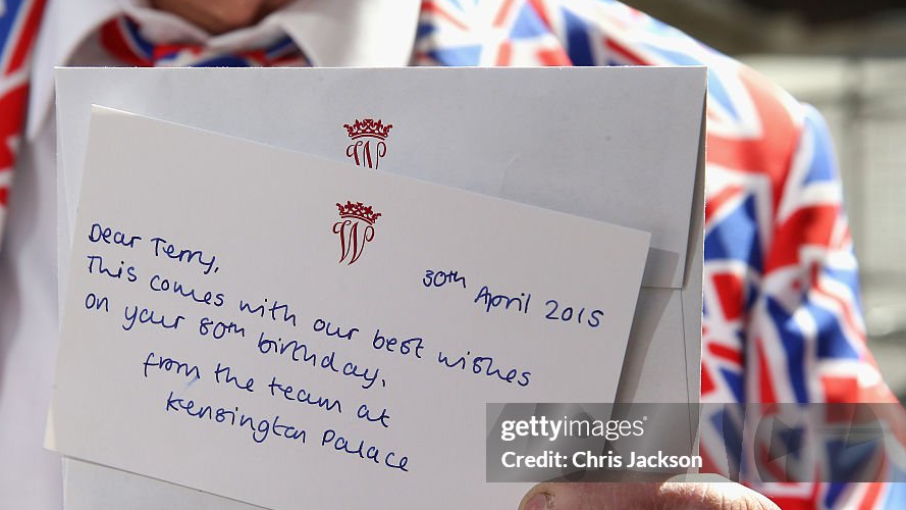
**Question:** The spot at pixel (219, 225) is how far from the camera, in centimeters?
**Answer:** about 36.9 centimeters

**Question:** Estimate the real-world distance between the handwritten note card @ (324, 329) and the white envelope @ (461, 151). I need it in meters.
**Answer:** about 0.056 meters

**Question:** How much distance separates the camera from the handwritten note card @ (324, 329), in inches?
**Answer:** about 14.6 inches

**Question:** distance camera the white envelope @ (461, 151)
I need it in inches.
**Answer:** about 14.5 inches

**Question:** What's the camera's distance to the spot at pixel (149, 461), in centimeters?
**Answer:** about 37.6 centimeters

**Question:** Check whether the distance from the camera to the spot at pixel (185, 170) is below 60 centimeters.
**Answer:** yep

